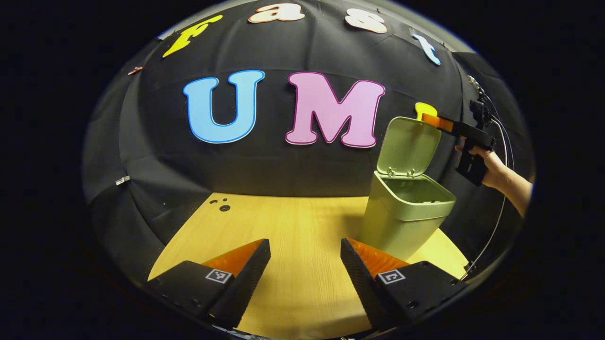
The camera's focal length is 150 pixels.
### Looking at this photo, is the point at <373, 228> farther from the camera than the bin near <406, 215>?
Yes

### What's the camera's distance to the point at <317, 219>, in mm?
~584 mm

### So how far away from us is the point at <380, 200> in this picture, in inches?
~13.4 in

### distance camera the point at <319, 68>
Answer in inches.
~15.3 in

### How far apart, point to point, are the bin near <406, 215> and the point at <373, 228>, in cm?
~13.5 cm

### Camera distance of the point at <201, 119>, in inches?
~17.2 in

